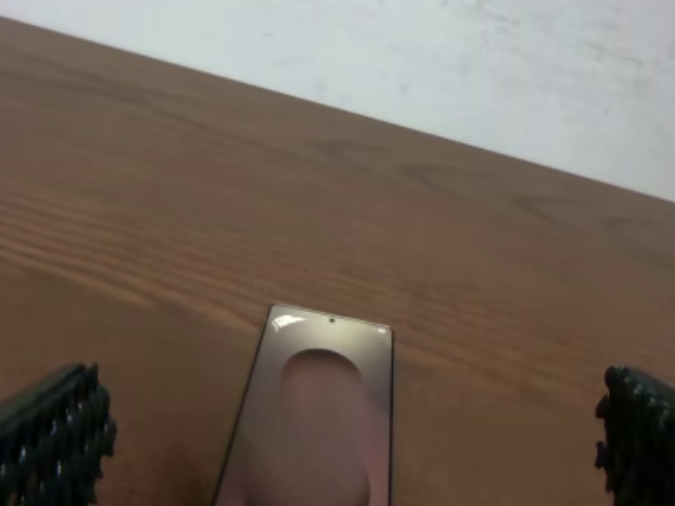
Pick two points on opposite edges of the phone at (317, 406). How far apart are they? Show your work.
True size ≈ 7.7 cm
Opposite edges: (242, 405), (392, 408)
Size in the image = sqrt((392 - 242)^2 + (408 - 405)^2) = 150 px
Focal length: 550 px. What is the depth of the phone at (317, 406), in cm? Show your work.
Depth = focal length * true size / size in the image = 550 * 7.7 / 150 = 28.2 cm
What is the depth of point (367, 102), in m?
0.61
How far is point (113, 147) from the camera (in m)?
0.43
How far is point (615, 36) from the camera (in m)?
0.56
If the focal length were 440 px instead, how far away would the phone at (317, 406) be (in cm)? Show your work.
Depth = focal length * true size / size in the image = 440 * 7.7 / 150 = 22.6 cm
